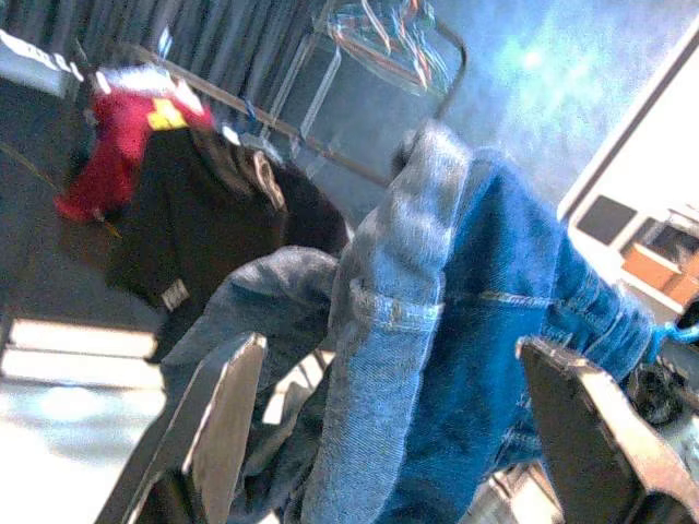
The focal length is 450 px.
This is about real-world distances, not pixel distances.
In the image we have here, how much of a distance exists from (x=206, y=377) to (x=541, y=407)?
73 millimetres

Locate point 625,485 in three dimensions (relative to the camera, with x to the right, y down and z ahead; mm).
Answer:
(43, 35, 70)

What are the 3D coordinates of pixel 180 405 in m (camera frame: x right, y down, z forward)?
(-0.030, 0.025, 0.077)

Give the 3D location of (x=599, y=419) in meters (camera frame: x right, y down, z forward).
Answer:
(0.044, 0.028, 0.078)

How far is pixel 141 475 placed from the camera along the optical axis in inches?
2.59

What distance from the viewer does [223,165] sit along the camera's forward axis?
82.6 centimetres

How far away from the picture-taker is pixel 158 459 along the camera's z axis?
6.7 centimetres

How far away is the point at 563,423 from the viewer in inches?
3.53

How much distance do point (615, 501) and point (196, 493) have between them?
0.067 meters

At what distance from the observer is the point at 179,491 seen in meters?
0.065

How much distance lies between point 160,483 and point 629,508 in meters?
0.071

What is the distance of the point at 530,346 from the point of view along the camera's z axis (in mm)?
109

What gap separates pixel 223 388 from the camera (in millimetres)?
83

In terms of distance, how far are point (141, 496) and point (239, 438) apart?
0.097 ft

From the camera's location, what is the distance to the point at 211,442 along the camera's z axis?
0.245 feet

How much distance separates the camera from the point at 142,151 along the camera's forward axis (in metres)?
0.813
